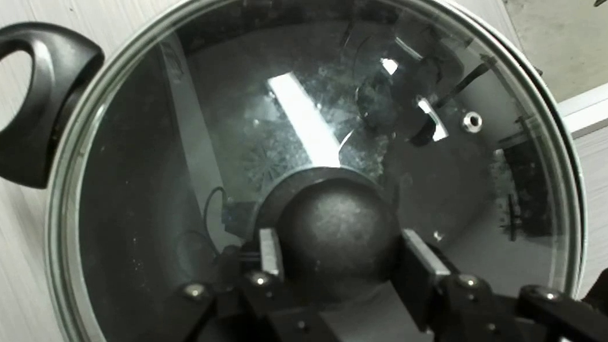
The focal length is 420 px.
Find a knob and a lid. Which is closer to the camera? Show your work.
Knob: at (339, 214), depth ≈ 15.3 cm
Lid: at (313, 133), depth ≈ 20.5 cm
Depths: 15.3 < 20.5
Answer: knob
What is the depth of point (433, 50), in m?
0.210
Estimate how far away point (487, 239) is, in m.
0.209
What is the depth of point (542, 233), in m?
0.210
